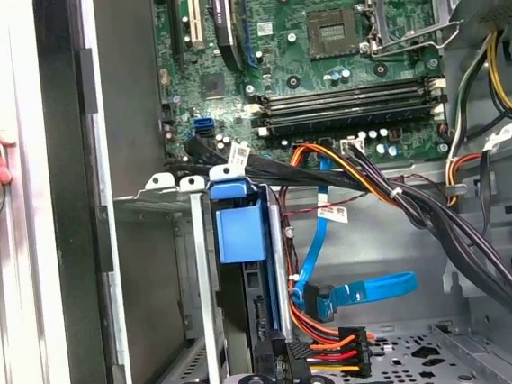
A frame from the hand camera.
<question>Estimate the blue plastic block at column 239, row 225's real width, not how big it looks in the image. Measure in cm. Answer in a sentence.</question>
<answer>Edge to edge, the blue plastic block at column 239, row 225 spans 2.2cm.</answer>
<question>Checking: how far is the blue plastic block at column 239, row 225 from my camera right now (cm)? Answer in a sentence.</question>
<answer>From the viewpoint of this photo, the blue plastic block at column 239, row 225 is 17.5cm away.</answer>
